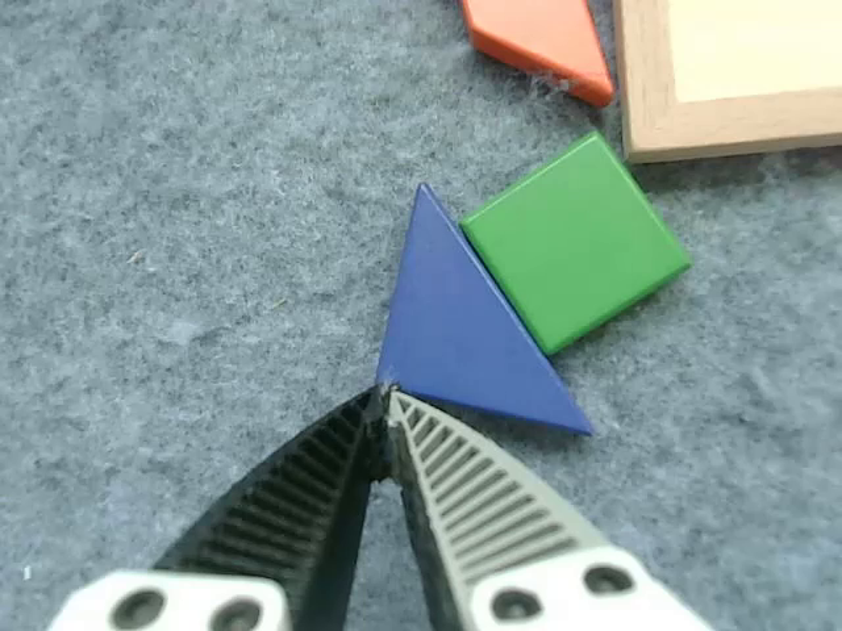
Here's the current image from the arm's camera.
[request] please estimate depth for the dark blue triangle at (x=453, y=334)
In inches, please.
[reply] about 5.0 in
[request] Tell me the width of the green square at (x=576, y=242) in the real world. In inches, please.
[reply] about 1.4 in
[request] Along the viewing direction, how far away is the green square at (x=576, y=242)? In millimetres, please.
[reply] about 123 mm
